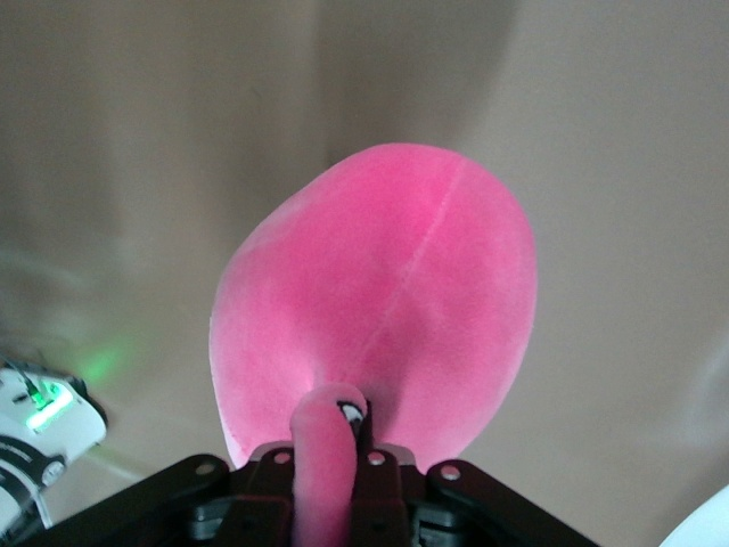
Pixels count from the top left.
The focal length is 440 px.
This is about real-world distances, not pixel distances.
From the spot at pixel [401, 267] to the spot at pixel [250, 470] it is 11.1 cm.
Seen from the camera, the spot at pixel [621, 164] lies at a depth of 39.4 cm.
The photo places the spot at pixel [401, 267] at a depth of 20.1 cm.
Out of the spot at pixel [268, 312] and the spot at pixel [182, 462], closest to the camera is the spot at pixel [182, 462].
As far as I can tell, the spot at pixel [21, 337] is 76.4 cm from the camera.
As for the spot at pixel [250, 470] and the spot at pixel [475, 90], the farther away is the spot at pixel [475, 90].
